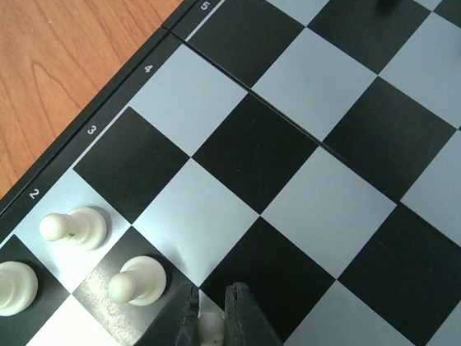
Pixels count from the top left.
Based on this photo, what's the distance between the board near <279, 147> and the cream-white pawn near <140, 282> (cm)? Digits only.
6

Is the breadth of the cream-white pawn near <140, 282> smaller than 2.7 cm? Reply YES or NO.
YES

